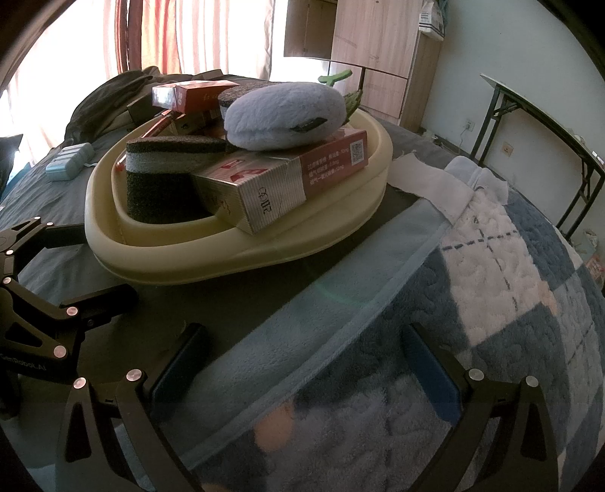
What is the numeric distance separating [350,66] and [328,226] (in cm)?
193.7

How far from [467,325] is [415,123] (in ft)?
6.500

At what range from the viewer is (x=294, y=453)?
0.067 metres

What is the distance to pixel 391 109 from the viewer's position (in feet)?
4.424

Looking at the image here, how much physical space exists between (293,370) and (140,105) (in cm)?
44.4

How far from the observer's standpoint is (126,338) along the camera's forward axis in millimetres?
102

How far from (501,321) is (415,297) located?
0.066 meters

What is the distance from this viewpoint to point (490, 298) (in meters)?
0.111

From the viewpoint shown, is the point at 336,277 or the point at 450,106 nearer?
the point at 336,277

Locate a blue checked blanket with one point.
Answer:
(510, 284)

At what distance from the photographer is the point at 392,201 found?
18.2 cm

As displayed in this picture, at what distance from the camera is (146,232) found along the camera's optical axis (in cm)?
10.3

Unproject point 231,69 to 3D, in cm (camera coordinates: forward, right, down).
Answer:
(136.3, -59.7, -155.2)

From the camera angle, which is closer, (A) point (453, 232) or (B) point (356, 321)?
(B) point (356, 321)

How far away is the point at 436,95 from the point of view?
1323 millimetres

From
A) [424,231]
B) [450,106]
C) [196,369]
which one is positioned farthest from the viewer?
[450,106]

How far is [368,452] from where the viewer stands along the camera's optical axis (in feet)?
0.214

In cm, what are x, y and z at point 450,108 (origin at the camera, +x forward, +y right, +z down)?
(130.1, 115.2, -120.7)
